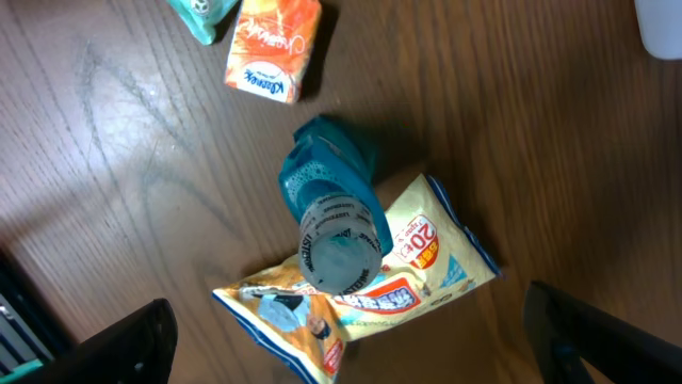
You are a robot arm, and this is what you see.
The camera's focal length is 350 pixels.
Along the camera's axes (x right, y up, z forward), how many cm is the bottle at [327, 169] from the gripper's fingertips in x, in y, and in z? Make each value positive if it lies on that axis's positive side of the fingertips.
Answer: (-0.5, 4.5, 6.8)
